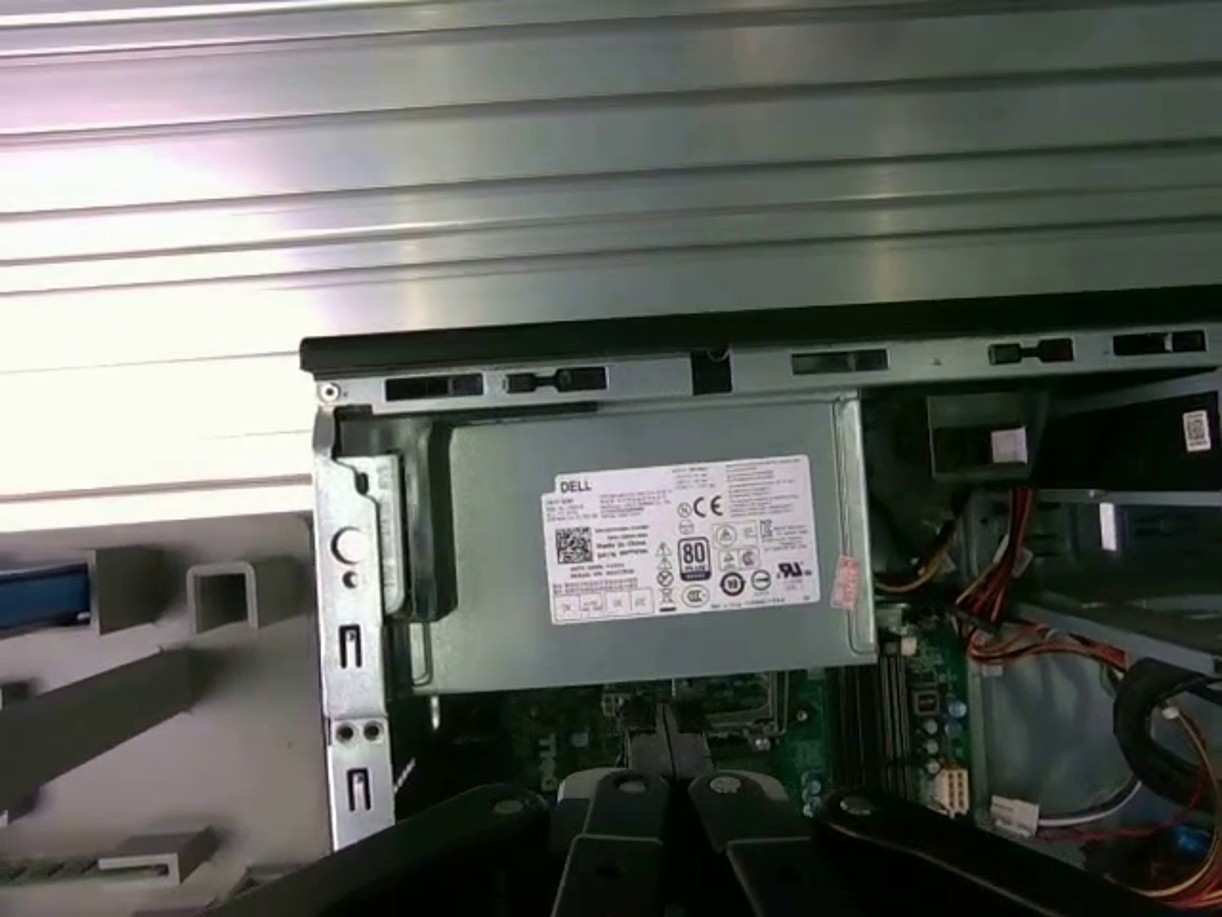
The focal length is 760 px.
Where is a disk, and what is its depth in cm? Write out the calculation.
Location: (37, 593)
Endpoints: (41, 568), (47, 626)
Apparent span = √((47 - 41)² + (626 - 568)²) = 58 px
Physical span ≈ 2.5 cm
Depth = focal length · physical span / apparent span = 760 · 2.5 / 58 = 32.8 cm
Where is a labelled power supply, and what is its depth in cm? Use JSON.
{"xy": [648, 547], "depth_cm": 21.5}
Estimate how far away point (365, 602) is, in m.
0.199
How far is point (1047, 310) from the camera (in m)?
0.209
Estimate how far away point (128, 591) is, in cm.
34.2
